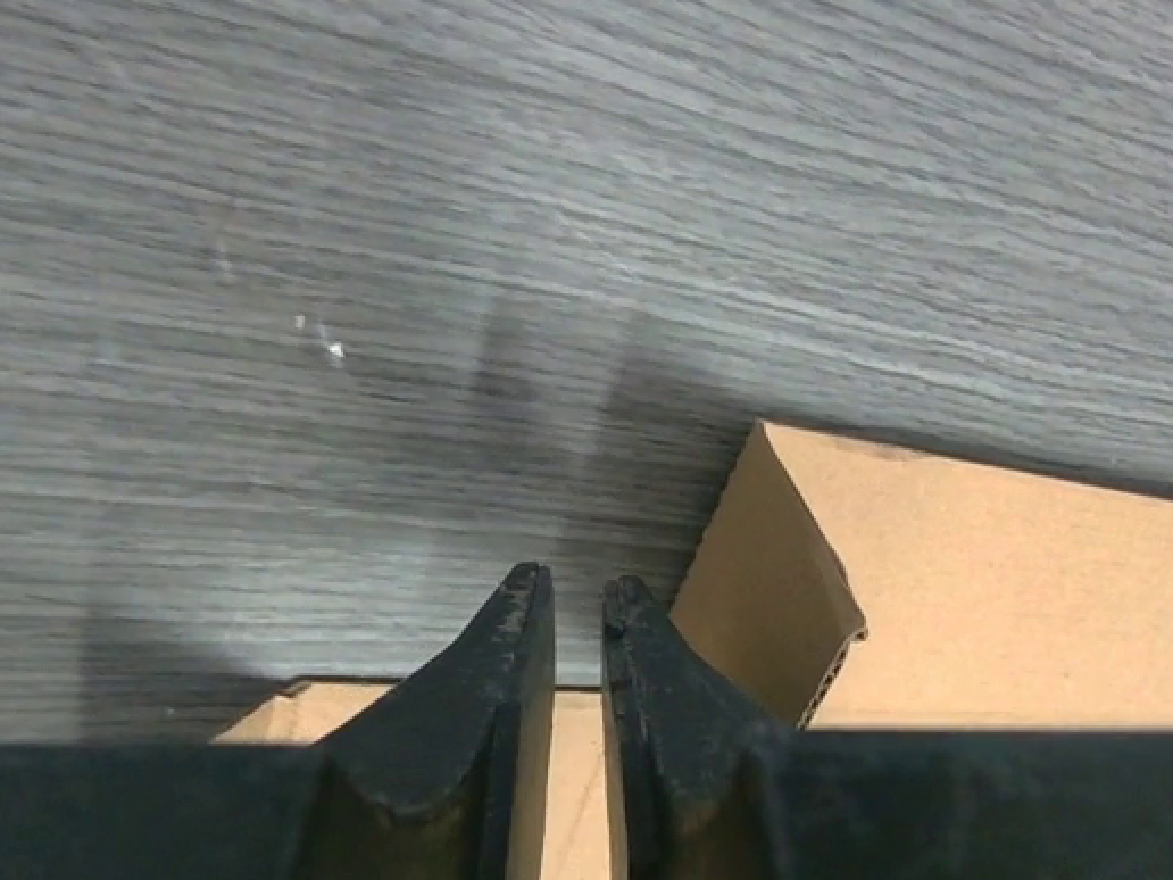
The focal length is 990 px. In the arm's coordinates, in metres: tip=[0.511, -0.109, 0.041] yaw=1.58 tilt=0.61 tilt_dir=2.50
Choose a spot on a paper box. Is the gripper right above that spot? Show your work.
Paper box: at (926, 590)
Spot straight below the gripper: (531, 534)
Gap right in the picture ≈ 0.086 m
Gap up in the picture ≈ -0.029 m
Picture right, in the arm's axes = (cos(yaw), sin(yaw)) = (cos(1.58), sin(1.58)) = (-0.009, 1.000)
Picture up, in the arm's axes = (-sin(yaw), cos(yaw)) = (-1.000, -0.009)
Move = gap right · picture right + gap up · picture up = 0.086 · (-0.009, 1.000) + (-0.029) · (-1.000, -0.009) = (0.028, 0.086) m
Target = tip + move = (0.511, -0.109) + (0.028, 0.086) = (0.539, -0.023) m
Distance to move = √(0.028² + 0.086²) = 0.090 m
Lined up (within 0.02 m)? 0.090 ≥ 0.02, so no
